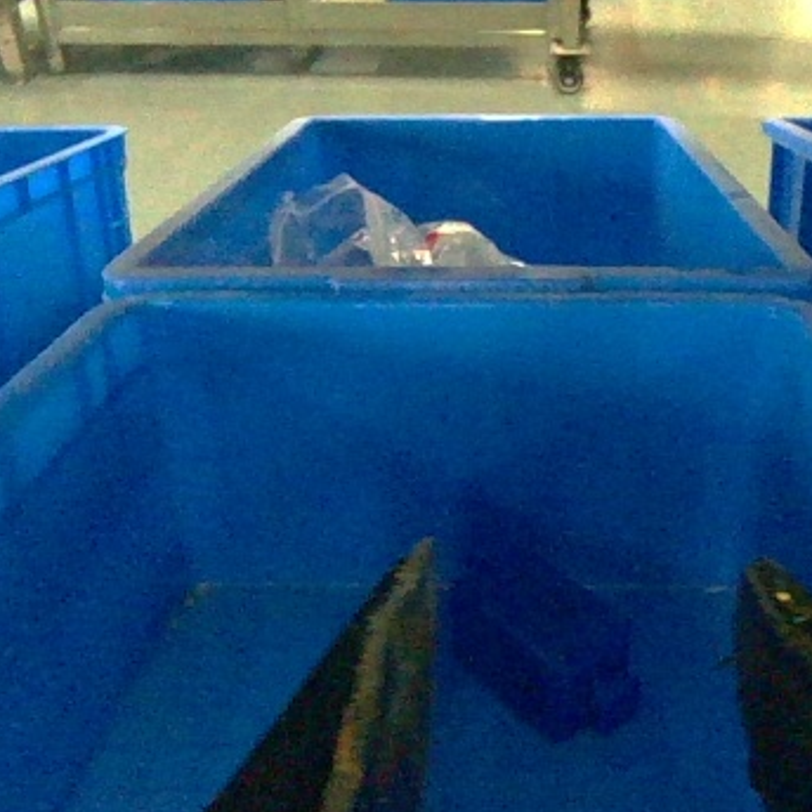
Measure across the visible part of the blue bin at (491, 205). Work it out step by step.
True size ≈ 33.9 cm
Opposite edges: (192, 204), (756, 206)
Apparent size = √((756 − 192)² + (206 − 204)²) = 564 px
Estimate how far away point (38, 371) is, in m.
0.35
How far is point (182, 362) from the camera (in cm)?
43.9
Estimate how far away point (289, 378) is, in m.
0.44
